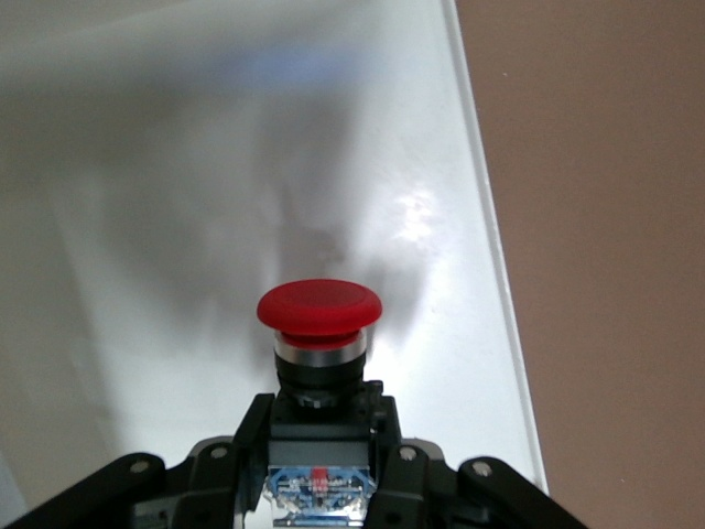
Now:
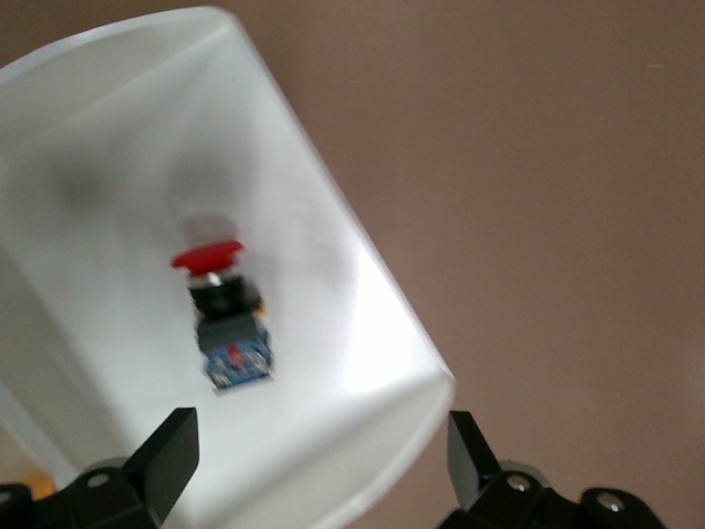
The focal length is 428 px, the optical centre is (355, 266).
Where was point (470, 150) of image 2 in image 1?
[612, 196]
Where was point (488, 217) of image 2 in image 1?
[604, 281]
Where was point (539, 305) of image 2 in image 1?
[624, 398]
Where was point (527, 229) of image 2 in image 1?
[643, 308]
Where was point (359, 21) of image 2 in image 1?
[537, 0]
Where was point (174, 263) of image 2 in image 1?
moved
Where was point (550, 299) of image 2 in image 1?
[639, 394]
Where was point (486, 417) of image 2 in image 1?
hidden
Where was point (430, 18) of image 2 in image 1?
[623, 21]
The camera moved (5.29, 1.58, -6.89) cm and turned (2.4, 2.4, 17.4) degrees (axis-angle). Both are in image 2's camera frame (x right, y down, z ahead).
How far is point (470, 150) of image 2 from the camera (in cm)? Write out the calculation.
Same point in image 1: (612, 196)
Lens distortion: small
With the camera's turn undone = (612, 196) rotated by (-2.4, -2.4, -17.4) degrees = (558, 147)
Shift in x = 558 - 470 = 88 px
Pixels from centre = 558 - 355 = 203 px
Depth = (focal length * move right - pixels from centre * move ahead) / shift = (428 * 5.29 - 203 * (-6.89)) / 88 = (2264.12 - (-1398.67)) / 88 = 3662.79 / 88 = 41.6 cm
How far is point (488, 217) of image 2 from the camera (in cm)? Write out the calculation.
Same point in image 1: (604, 281)
Lens distortion: small
With the camera's turn undone = (604, 281) rotated by (-2.4, -2.4, -17.4) degrees = (576, 227)
Shift in x = 576 - 488 = 88 px
Pixels from centre = 576 - 355 = 221 px
Depth = (focal length * move right - pixels from centre * move ahead) / shift = (428 * 5.29 - 221 * (-6.89)) / 88 = (2264.12 - (-1522.69)) / 88 = 3786.81 / 88 = 43.0 cm
